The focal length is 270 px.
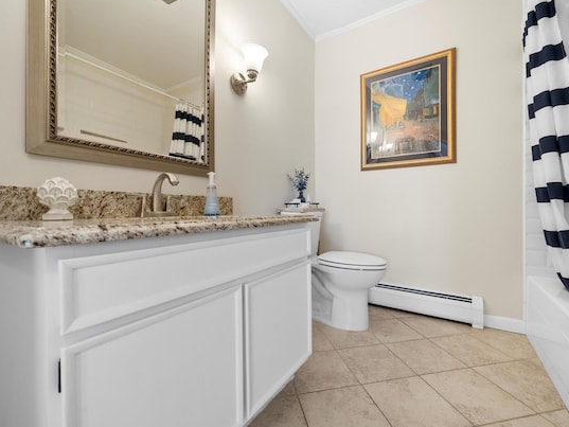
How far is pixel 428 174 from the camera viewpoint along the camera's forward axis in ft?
6.54

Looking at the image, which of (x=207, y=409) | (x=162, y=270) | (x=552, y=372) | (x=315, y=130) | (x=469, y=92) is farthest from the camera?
(x=315, y=130)

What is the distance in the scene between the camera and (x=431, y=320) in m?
1.92

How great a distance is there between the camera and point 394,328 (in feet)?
5.92

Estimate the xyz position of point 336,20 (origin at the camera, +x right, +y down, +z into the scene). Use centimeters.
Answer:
(45, -166, 227)

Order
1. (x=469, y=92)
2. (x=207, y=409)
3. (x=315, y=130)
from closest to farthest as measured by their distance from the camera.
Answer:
(x=207, y=409) → (x=469, y=92) → (x=315, y=130)

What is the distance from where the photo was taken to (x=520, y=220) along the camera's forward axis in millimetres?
1694

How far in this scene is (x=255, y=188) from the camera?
1807 mm

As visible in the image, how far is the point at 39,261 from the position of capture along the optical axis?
463 mm

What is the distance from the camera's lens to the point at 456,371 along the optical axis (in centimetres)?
134

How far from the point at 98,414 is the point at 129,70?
45.6 inches

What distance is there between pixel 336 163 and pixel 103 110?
1.82 meters

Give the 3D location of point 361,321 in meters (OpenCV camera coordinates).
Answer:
(0.52, 0.72, 1.79)

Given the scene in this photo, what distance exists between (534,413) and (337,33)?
282cm

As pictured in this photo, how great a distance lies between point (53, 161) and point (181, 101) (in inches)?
23.6

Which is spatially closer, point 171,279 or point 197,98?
point 171,279

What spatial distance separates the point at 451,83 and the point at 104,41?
209 cm

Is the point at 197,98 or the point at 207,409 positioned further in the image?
the point at 197,98

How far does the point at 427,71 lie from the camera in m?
1.98

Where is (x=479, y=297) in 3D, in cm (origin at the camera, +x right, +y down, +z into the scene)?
(134, 57, 180)

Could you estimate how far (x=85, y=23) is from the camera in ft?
3.16

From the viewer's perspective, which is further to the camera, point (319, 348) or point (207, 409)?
point (319, 348)

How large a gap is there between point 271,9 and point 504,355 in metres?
2.67
